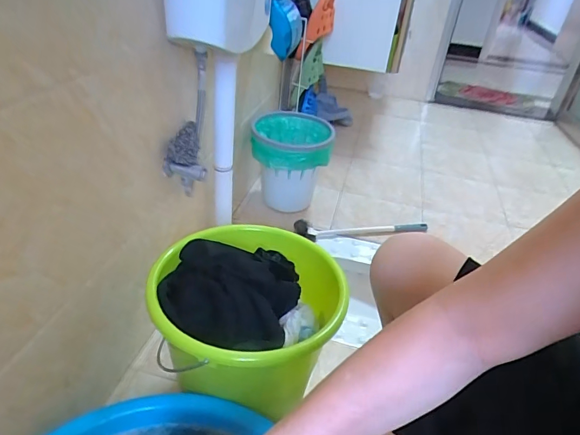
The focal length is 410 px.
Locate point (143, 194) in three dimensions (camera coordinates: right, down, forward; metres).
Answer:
(-0.278, -0.044, 0.778)

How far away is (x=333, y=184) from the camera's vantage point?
1602 mm

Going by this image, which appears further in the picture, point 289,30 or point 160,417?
point 289,30

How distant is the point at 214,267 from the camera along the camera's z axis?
65.8 centimetres

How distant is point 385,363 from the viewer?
33.7 centimetres

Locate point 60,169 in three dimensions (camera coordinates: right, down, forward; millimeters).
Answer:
(-307, -64, 547)

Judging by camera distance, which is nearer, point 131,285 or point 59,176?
point 59,176

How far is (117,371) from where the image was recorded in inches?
31.42

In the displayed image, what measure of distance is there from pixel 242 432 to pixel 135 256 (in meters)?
0.370

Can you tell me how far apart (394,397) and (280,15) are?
98.1 cm

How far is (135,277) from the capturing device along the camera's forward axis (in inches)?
30.93

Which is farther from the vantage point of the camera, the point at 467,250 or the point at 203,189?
the point at 467,250

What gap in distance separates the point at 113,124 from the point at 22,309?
0.296 meters

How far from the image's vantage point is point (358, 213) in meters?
1.439

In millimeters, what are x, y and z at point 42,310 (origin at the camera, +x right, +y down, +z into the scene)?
(-346, 130, 572)

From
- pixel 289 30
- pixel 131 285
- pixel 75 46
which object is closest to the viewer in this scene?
pixel 75 46

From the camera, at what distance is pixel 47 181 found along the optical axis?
0.528 meters

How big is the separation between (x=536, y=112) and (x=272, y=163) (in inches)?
78.19

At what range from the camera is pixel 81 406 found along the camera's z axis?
0.698 m

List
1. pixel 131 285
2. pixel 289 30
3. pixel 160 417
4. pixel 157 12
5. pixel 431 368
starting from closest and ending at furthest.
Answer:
pixel 431 368
pixel 160 417
pixel 157 12
pixel 131 285
pixel 289 30

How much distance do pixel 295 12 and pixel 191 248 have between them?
0.777 meters

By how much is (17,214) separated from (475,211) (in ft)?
4.787

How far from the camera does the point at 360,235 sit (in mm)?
1332
